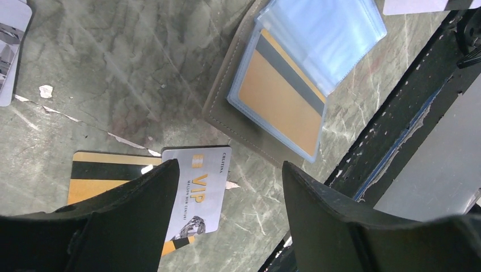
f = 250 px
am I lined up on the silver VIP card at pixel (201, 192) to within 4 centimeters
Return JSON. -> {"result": false}
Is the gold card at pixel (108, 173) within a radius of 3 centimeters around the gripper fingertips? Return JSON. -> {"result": false}
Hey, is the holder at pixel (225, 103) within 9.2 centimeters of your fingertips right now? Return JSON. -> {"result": true}
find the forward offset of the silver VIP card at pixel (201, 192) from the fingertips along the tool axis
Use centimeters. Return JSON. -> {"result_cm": 1.0}
